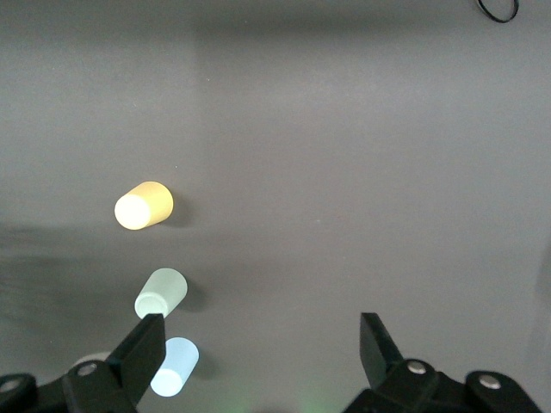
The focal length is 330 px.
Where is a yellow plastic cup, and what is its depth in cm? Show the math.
Location: (148, 204)
Endpoints: (117, 219), (170, 193)
Size in the image = sqrt((170 - 117)^2 + (219 - 193)^2) = 59 px
Actual size: about 10.2 cm
Depth = focal length * actual size / size in the image = 330 * 10.2 / 59 = 57.1 cm
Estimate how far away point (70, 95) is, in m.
0.560
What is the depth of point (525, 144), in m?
0.574
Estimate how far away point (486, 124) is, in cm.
56.7
